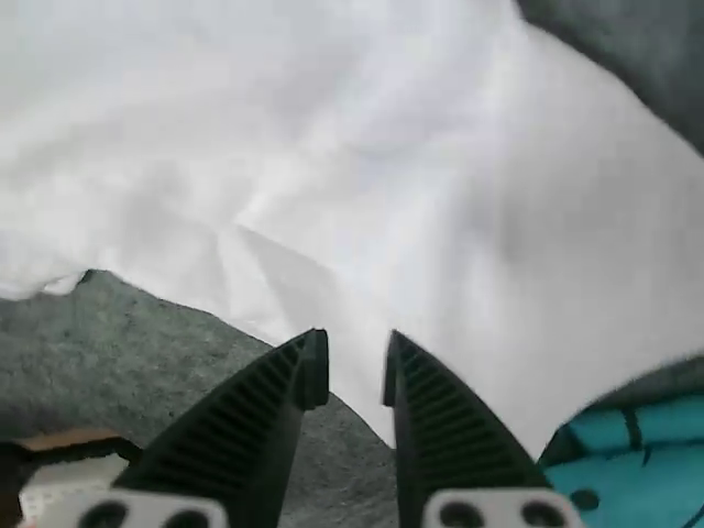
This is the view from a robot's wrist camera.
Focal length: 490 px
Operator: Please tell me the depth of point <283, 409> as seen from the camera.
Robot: 4.0 in
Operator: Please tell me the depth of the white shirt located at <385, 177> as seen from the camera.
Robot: 6.7 in
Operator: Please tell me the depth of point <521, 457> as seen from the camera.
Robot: 3.4 in
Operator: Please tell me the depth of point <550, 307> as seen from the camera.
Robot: 7.6 in
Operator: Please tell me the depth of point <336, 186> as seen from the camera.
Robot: 6.8 in
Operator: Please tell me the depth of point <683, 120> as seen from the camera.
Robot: 6.1 in
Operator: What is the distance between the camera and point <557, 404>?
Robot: 8.5 in
